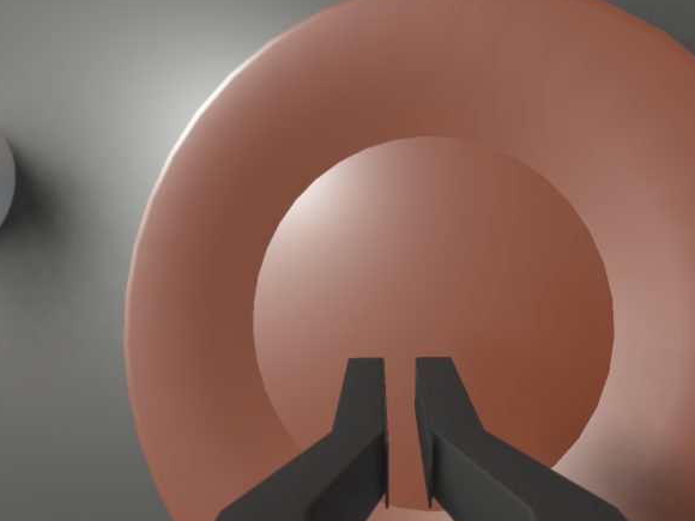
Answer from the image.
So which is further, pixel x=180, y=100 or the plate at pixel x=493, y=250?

Pixel x=180, y=100

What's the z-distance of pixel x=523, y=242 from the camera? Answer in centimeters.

17.3cm

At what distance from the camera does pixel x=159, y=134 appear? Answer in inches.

9.6in

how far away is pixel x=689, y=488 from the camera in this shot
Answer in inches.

5.5in

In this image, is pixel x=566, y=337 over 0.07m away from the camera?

Yes

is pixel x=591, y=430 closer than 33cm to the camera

Yes

